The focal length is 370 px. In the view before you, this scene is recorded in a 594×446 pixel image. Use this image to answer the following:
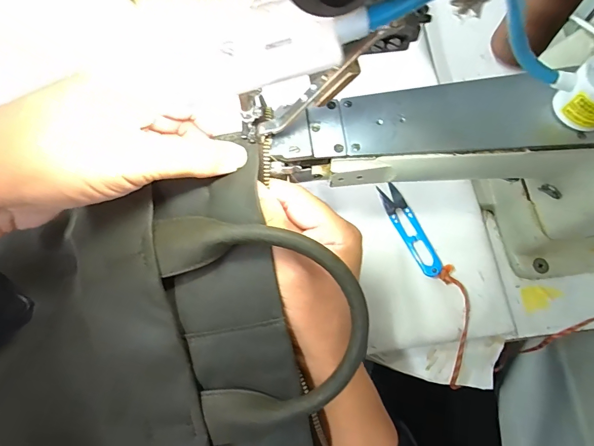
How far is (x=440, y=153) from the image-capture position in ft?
0.766

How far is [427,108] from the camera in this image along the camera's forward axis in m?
0.239

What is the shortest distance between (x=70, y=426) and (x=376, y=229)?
0.277 m

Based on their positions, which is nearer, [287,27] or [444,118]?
[287,27]

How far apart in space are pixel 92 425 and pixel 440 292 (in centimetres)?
28.2

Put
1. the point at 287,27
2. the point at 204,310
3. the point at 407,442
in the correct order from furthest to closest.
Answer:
the point at 407,442 → the point at 204,310 → the point at 287,27

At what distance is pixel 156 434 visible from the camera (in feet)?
0.767

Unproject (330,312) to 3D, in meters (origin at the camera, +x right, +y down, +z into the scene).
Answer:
(0.020, 0.054, 0.219)

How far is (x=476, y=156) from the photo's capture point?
0.768 ft

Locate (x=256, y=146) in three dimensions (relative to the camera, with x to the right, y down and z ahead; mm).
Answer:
(-24, -47, 227)

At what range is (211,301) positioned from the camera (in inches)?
8.68

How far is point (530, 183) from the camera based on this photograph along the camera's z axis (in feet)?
1.046

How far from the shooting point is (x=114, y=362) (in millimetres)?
233

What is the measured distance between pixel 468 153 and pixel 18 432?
320 millimetres

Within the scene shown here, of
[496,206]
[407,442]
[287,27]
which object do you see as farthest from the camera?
[496,206]

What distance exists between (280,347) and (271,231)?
69mm

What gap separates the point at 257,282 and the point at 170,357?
7.0 cm

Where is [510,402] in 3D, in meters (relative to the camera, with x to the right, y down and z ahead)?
(0.377, 0.316, 0.633)

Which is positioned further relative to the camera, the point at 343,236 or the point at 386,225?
the point at 386,225

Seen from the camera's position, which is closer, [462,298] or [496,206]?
[462,298]

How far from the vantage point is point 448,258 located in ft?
1.134

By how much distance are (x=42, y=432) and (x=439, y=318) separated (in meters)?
0.299

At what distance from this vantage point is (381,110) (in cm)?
24.1
